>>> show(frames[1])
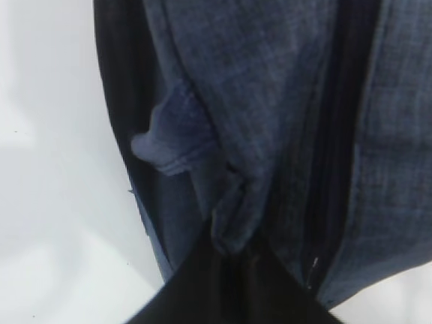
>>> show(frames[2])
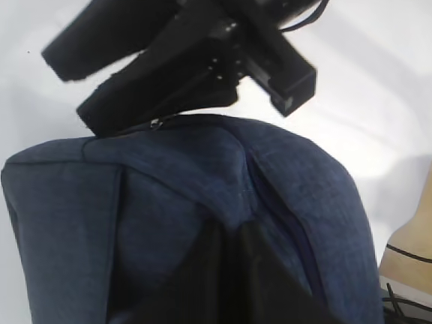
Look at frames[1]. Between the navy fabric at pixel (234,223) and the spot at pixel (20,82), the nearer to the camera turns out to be the navy fabric at pixel (234,223).
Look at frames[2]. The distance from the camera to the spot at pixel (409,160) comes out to 20.0 inches.
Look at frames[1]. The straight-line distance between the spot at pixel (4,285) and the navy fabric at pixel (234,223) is 8.2 inches.
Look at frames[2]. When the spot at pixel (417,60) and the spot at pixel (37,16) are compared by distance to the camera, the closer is the spot at pixel (37,16).
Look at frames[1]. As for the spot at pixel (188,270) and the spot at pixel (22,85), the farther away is the spot at pixel (22,85).
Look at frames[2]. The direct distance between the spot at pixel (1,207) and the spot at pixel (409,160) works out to 19.4 inches.
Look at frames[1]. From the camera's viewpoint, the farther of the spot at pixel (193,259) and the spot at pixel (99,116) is the spot at pixel (99,116).
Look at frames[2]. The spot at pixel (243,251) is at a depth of 3.8 inches.
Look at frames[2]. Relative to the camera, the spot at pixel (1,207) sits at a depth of 13.6 inches.
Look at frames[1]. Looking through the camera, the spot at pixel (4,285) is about 9.6 inches away.
